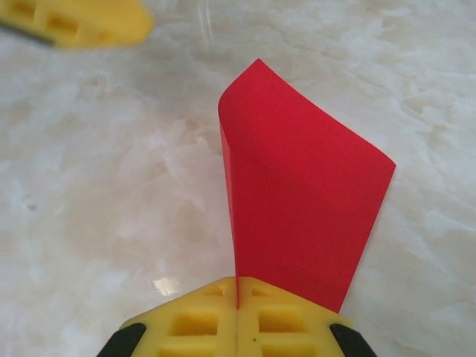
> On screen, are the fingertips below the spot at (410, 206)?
Yes.
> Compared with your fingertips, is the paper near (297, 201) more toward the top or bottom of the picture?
The paper near (297, 201) is nearer the top of the picture than the fingertips.
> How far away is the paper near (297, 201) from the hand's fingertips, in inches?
The distance separating the paper near (297, 201) from the fingertips is 2.8 in.
